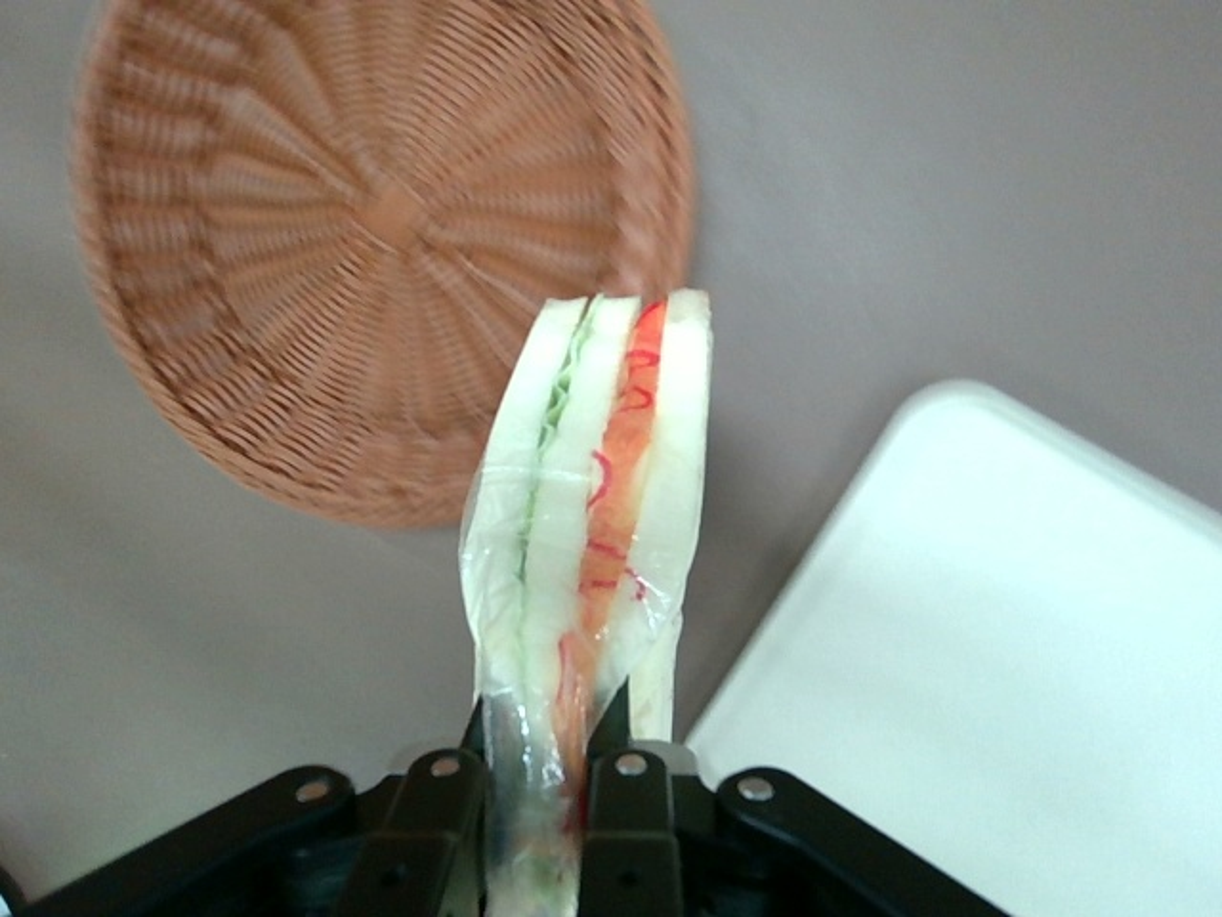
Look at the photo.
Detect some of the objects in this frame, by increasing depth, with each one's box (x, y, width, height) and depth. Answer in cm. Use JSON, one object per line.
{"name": "white plastic tray", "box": [689, 382, 533, 535], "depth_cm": 37.5}
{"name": "brown wicker basket", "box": [74, 0, 619, 525], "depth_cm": 37.7}

